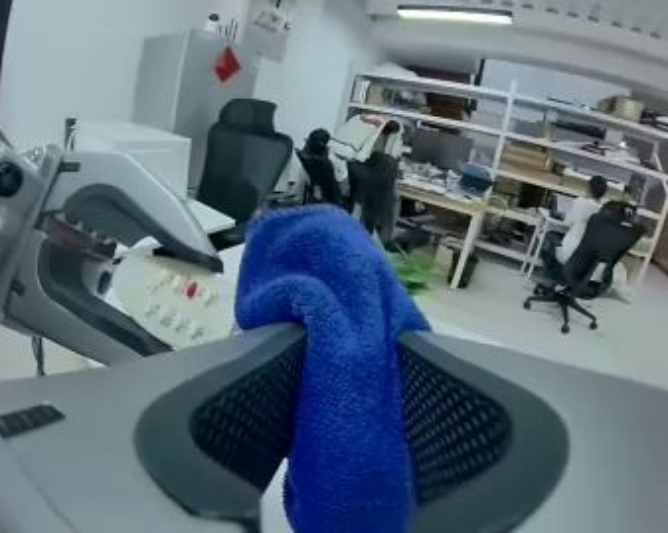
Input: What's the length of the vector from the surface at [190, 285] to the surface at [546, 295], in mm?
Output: Roughly 2907 millimetres.
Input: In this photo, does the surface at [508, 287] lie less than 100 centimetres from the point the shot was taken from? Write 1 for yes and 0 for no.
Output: 0
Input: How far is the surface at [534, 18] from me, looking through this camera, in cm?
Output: Around 198.7 centimetres.
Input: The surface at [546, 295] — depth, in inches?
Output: The camera is 91.3 inches from the surface at [546, 295].
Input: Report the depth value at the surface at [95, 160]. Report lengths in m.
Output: Depth: 0.133 metres.
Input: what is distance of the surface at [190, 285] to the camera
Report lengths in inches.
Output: Somewhere near 5.6 inches.
